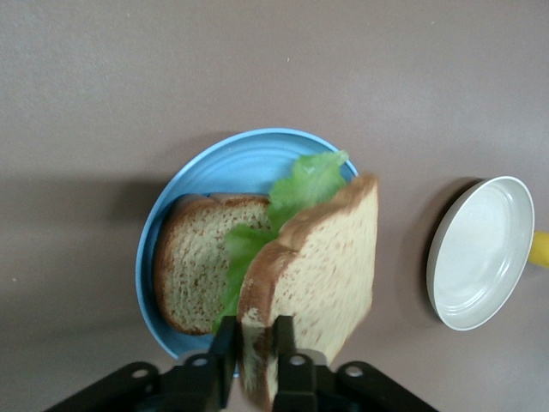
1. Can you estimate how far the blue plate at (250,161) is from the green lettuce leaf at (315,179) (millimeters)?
63 mm
